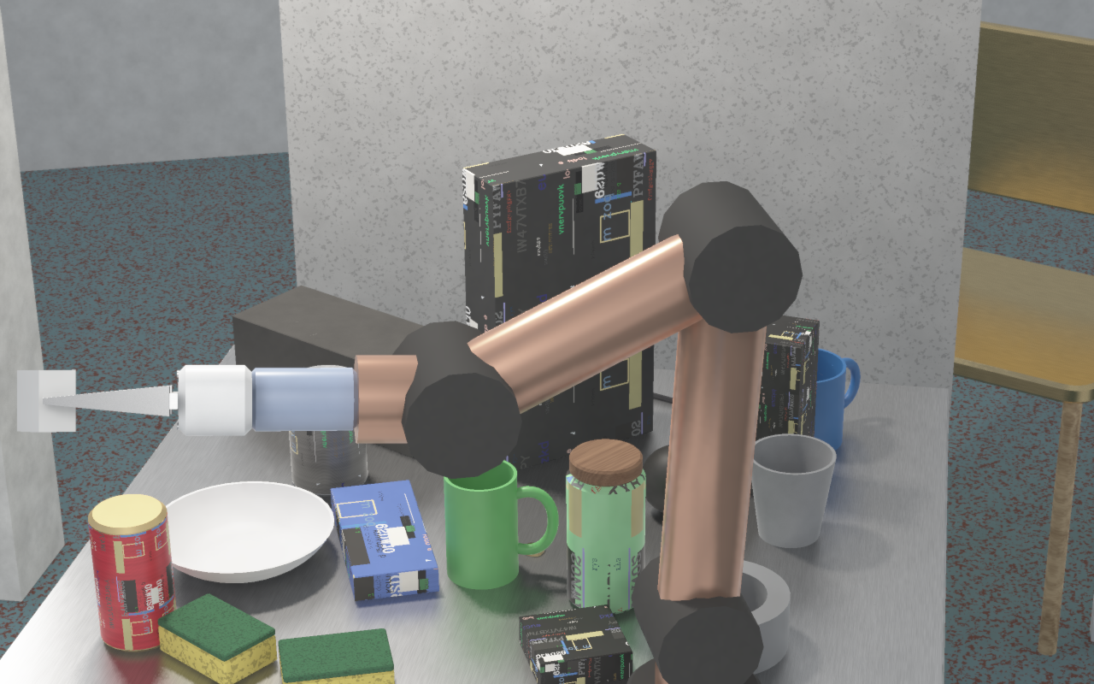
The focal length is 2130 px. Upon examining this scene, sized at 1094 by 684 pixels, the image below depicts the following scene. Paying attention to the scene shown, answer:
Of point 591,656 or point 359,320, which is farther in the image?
point 359,320

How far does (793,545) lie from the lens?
6.456ft

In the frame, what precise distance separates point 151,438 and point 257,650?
2250mm

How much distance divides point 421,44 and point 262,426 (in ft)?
3.536

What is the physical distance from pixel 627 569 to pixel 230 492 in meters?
0.411

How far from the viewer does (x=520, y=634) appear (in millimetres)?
1821

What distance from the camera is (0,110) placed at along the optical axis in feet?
10.650

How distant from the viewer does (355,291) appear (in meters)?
2.653

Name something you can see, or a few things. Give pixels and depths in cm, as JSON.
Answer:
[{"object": "sponge", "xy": [338, 658], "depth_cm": 176.4}, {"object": "cup", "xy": [791, 487], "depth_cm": 193.2}]

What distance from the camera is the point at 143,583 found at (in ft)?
5.876

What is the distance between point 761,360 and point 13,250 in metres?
2.018

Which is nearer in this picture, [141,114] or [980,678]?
[980,678]

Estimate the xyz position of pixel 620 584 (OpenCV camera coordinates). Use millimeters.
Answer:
(63, 210, 1849)

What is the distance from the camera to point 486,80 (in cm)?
250.7

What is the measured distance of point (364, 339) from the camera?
2.186 m

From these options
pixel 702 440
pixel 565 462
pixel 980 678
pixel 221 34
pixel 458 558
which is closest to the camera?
pixel 702 440

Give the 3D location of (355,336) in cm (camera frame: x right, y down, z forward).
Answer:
(-19.6, -0.6, 219.2)

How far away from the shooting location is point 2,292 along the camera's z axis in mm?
3299
